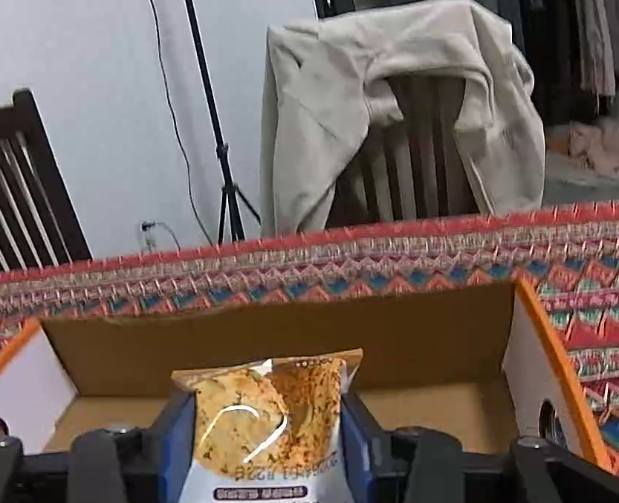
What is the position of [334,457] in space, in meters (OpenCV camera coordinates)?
(0.006, 0.045, 0.117)

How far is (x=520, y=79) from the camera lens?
3.246 ft

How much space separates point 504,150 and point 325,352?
0.832 meters

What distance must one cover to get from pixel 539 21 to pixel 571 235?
2.774 m

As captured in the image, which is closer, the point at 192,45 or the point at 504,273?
the point at 504,273

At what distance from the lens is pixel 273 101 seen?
1.093 m

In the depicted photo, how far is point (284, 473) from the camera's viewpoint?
0.370 ft

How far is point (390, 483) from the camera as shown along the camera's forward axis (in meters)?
0.093

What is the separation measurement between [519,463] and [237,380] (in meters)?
0.080

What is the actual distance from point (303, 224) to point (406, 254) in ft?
1.939

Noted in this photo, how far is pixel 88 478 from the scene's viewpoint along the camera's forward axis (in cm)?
7.3

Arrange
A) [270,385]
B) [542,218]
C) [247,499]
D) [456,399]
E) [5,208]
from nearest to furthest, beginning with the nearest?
[247,499], [270,385], [456,399], [542,218], [5,208]

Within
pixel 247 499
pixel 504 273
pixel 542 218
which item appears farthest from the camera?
pixel 542 218

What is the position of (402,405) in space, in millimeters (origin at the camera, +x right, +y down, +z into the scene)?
(58, 93, 326)

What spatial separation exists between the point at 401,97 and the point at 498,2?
3.079 ft

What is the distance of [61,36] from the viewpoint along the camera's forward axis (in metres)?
1.194

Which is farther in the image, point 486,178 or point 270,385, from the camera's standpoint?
point 486,178

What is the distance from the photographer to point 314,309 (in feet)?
1.071

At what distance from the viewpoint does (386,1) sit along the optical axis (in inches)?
70.52

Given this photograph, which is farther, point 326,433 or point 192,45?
point 192,45

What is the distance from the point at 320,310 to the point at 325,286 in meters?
0.161

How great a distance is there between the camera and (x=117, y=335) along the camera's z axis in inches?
13.87

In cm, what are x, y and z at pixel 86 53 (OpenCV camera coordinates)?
(-57.2, -52.5, 129.6)
